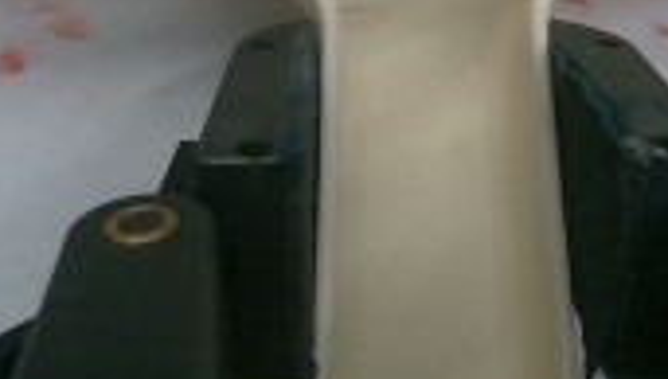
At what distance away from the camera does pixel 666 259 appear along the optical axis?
7.5cm

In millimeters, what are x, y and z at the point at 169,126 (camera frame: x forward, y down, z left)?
(114, -8, 22)

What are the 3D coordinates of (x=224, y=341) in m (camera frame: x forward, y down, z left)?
(0.069, 0.012, 0.009)

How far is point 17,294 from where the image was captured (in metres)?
0.109

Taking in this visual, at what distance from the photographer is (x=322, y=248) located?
9.2cm

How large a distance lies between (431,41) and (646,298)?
0.044 meters

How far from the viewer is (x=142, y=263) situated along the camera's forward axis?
6.9 centimetres

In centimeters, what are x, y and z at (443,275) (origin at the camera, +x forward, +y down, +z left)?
(10.1, 1.0, -1.3)

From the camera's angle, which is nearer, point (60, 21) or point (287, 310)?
point (287, 310)

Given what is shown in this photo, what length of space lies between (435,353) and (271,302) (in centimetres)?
2.8

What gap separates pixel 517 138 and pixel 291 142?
3.7 centimetres

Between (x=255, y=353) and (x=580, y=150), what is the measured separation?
0.038 meters

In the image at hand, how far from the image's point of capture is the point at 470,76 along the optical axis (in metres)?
0.105

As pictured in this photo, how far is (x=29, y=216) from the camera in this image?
0.112 m

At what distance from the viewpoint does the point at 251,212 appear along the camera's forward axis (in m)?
0.076

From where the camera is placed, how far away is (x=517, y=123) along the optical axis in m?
0.102

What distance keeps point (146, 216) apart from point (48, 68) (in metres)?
0.050

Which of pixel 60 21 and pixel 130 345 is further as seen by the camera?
pixel 60 21

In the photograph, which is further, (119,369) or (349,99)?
(349,99)

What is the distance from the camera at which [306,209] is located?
0.079m

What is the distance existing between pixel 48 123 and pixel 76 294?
5.4 centimetres
